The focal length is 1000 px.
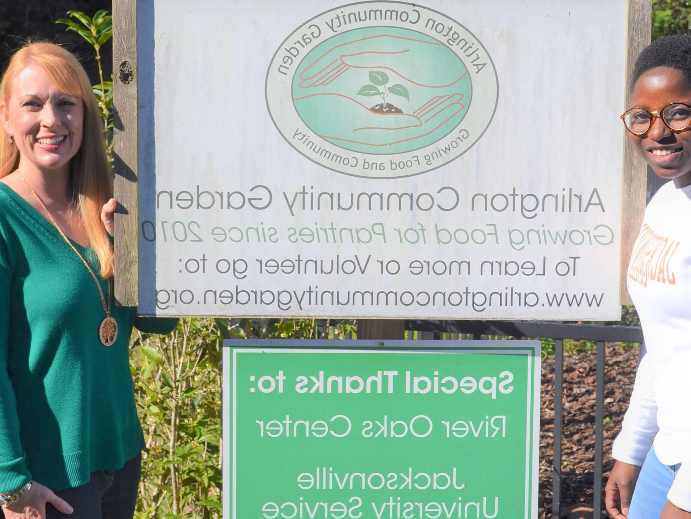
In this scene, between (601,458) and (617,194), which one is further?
(601,458)

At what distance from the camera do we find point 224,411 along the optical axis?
2.49 m

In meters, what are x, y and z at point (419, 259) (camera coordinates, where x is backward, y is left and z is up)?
(-2.37, -0.18, 0.00)

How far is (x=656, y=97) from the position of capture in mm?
2049

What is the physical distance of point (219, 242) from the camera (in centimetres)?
237

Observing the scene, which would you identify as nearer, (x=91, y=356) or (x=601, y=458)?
(x=91, y=356)

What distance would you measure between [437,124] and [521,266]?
1.28 ft

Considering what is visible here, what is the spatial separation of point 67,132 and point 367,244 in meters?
0.73

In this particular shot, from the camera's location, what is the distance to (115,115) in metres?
2.34

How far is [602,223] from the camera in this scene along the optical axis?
2.37m

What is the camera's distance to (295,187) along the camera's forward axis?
236 cm

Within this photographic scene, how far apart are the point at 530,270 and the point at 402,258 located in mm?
306

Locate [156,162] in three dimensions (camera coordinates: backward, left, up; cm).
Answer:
(-236, 45, 23)

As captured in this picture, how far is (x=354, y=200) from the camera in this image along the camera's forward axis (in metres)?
2.36

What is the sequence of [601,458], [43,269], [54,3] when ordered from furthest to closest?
[54,3], [601,458], [43,269]

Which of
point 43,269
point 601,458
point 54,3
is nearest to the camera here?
point 43,269

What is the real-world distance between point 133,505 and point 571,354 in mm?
4178

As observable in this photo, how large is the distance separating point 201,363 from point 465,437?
0.97 meters

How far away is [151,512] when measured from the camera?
302 centimetres

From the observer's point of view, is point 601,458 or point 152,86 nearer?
point 152,86

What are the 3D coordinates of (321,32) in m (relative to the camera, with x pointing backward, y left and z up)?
(-2.33, 0.06, 0.53)

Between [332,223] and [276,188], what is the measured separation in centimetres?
16

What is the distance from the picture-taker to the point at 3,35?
15.3 meters
